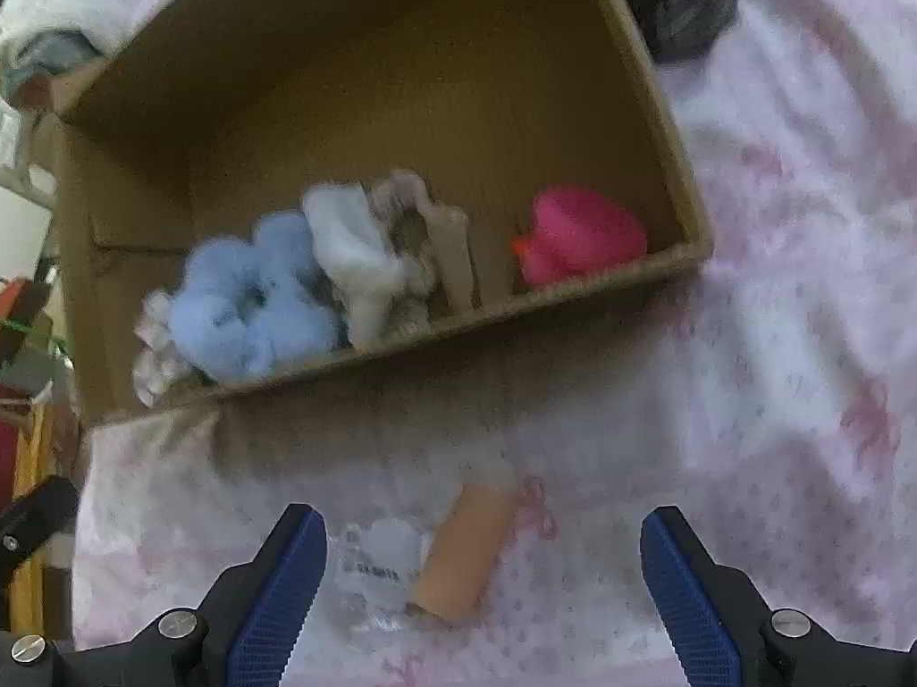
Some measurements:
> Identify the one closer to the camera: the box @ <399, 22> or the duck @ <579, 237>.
duck
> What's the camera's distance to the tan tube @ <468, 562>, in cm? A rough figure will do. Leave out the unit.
19
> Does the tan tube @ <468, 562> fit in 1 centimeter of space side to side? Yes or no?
no
